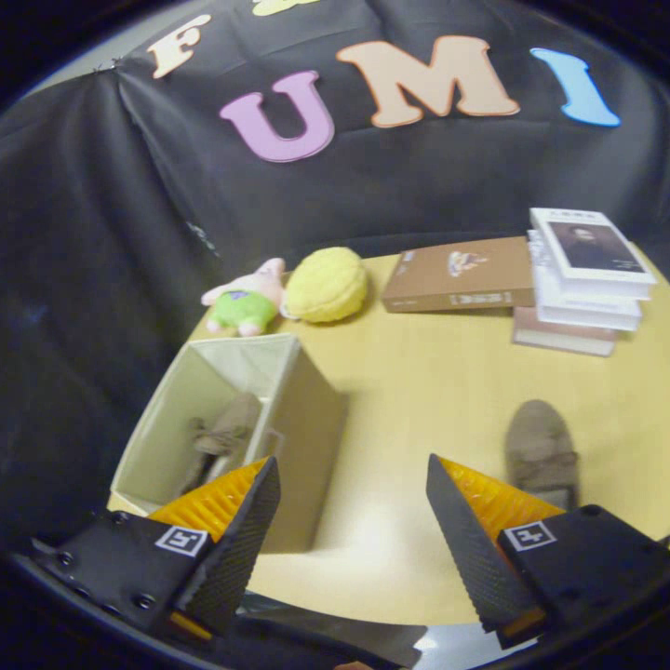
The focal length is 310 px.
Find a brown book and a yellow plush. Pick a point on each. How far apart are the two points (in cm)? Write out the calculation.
Brown book: pixel (467, 275), depth ≈ 49.2 cm
Yellow plush: pixel (327, 282), depth ≈ 53.6 cm
Offset across the image ≈ 24.5 cm
Depth offset = 53.6 - 49.2 = 4.4 cm
Straight-line distance = √(offset across the image² + depth offset²) = √(24.5² + 4.4²) = 24.9 cm
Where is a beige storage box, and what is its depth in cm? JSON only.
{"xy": [261, 366], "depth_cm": 38.9}
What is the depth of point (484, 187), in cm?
66.4
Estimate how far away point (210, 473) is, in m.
0.375
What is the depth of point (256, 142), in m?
0.662
